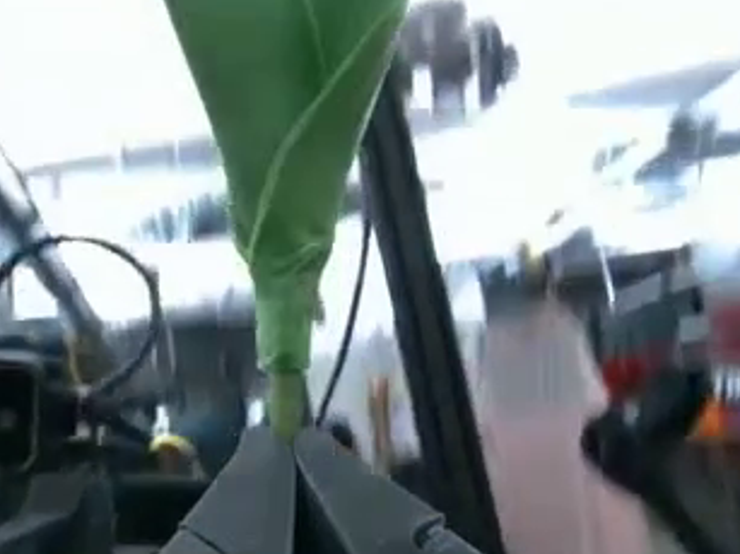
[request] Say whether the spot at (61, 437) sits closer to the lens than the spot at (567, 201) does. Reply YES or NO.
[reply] YES.
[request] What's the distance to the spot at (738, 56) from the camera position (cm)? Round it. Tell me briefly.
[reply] Around 390 cm.
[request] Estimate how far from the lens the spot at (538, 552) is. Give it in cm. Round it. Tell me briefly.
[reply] Somewhere near 386 cm.
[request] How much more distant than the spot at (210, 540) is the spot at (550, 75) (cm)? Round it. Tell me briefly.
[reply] The spot at (550, 75) is 370 cm farther back.
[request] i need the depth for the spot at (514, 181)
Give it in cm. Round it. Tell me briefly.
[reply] I'd estimate 418 cm.
